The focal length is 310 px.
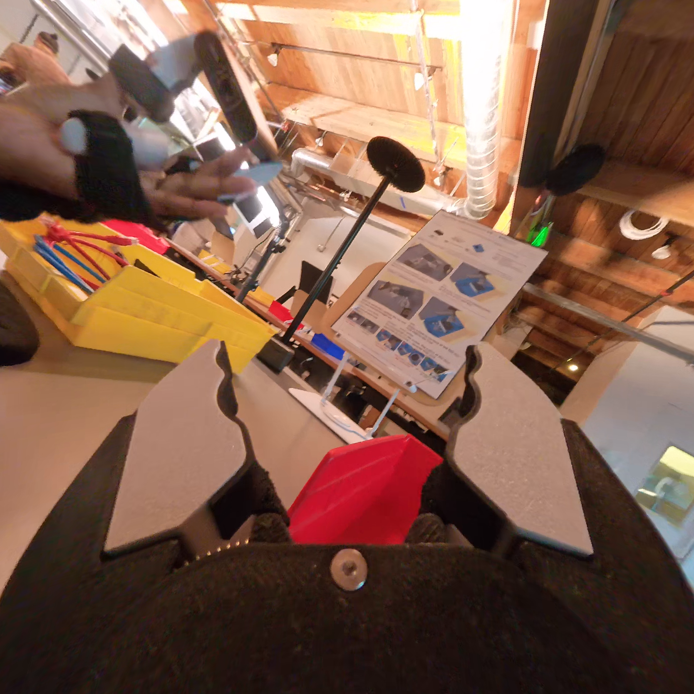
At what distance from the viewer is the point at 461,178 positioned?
3.594 m

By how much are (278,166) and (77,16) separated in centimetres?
661.5

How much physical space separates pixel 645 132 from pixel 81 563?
3.710 metres

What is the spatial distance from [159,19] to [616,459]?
7.313 m

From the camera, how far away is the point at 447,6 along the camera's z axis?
7.183 ft

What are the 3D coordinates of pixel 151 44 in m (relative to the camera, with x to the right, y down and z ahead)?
(-2.655, -4.108, 4.412)

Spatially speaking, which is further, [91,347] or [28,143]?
[91,347]

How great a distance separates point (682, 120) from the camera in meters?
2.210

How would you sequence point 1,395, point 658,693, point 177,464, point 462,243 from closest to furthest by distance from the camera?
point 658,693
point 177,464
point 1,395
point 462,243

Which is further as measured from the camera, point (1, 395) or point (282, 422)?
point (282, 422)

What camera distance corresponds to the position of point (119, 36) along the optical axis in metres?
4.454

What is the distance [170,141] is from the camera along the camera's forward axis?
4843mm

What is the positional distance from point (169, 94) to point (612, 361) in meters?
5.790

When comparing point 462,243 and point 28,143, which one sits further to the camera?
point 462,243

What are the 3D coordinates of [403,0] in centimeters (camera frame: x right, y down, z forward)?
(42.5, -253.3, 236.2)

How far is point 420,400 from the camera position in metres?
0.601

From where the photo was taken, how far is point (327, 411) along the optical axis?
0.674 meters

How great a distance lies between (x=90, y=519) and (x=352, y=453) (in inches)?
6.78

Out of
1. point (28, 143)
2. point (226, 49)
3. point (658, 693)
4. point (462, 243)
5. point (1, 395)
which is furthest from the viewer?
point (462, 243)

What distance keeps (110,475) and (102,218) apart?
25.8 cm

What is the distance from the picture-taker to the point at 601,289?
4.364m

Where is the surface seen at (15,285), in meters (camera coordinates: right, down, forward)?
(-0.374, -0.067, 0.357)

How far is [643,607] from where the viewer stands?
0.156ft
